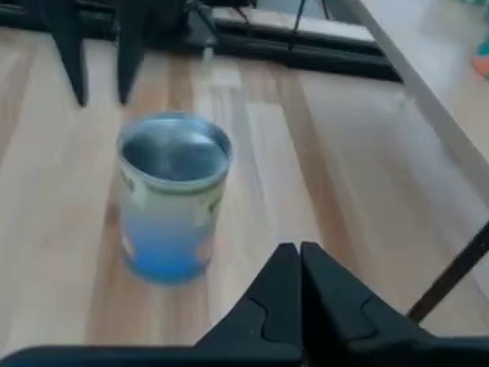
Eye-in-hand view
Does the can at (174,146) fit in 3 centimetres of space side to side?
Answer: no
